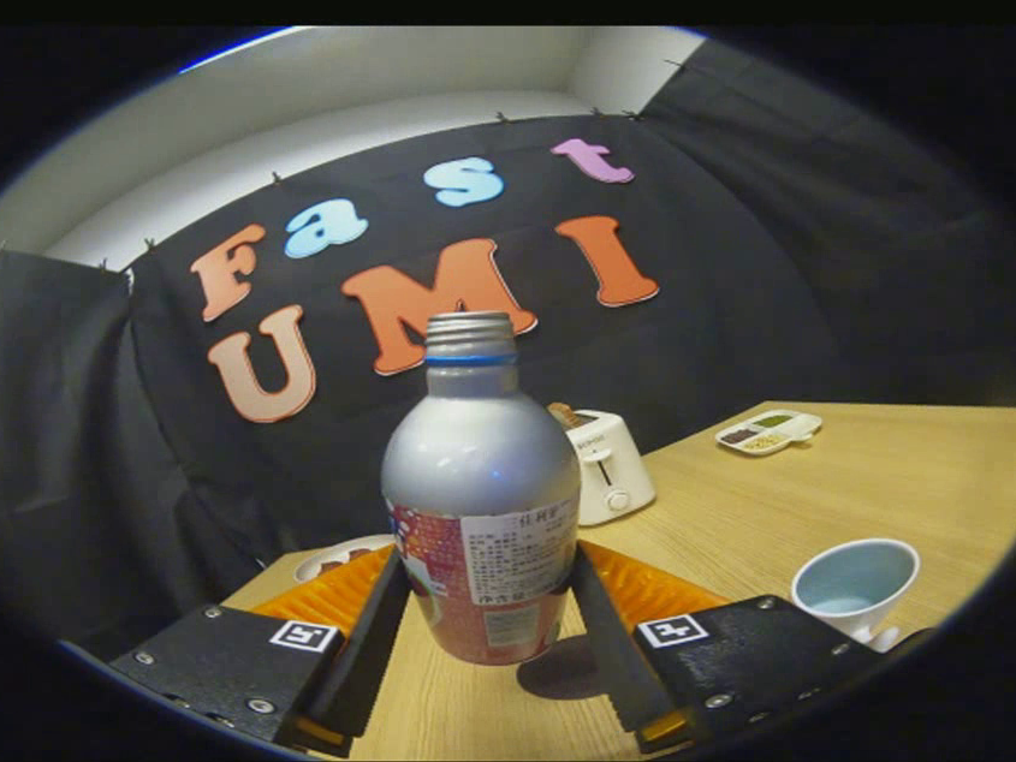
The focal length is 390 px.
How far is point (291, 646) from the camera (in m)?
0.066
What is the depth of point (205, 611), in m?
0.071
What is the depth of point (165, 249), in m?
0.934
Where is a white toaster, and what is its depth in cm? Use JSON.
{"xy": [617, 486], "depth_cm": 47.9}
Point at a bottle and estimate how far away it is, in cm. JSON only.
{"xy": [479, 470], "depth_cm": 10.3}
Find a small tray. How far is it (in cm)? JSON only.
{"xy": [778, 428], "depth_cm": 46.9}
